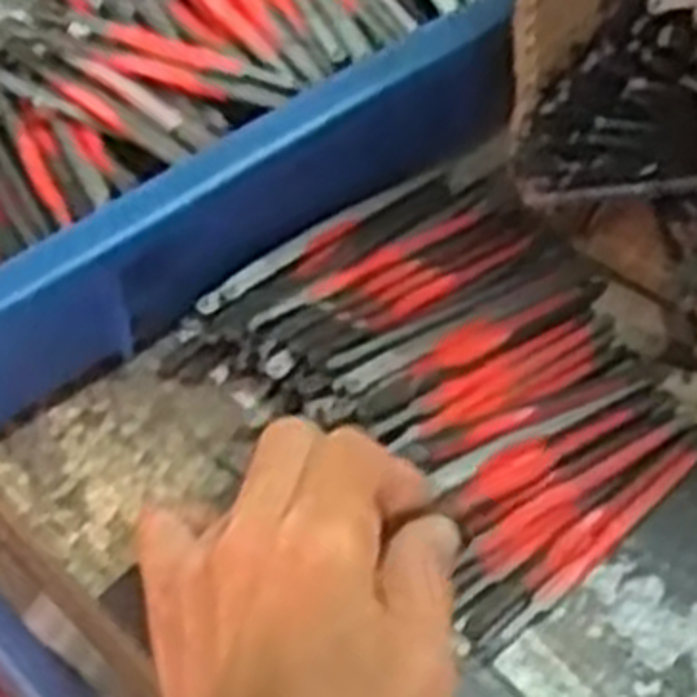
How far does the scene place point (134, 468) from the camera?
439 mm

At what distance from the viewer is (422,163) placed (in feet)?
1.65

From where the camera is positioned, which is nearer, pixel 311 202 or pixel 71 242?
pixel 71 242

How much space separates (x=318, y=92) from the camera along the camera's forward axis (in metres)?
0.43

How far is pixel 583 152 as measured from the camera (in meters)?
0.45

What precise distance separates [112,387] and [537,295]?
0.469 ft

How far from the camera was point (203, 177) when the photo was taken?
40.9 cm

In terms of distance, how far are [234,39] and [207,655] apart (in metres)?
0.20

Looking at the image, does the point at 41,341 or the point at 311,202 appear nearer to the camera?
the point at 41,341

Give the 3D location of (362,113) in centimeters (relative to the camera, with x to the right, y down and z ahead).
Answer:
(0.5, -7.4, 43.8)

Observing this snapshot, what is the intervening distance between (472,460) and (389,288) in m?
0.07

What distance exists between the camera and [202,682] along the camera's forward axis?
33.2 centimetres

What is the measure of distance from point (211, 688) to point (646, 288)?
221mm

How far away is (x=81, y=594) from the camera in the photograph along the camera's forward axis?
1.370 ft

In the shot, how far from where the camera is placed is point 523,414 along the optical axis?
425mm

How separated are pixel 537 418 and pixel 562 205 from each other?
93mm

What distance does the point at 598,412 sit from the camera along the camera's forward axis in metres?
0.43

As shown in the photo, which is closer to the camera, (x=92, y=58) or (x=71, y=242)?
(x=71, y=242)

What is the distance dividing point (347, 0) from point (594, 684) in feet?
0.75

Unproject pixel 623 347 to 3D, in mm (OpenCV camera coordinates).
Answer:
(89, -1, 454)

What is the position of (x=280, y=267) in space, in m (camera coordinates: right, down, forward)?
(-0.023, -0.028, 0.473)
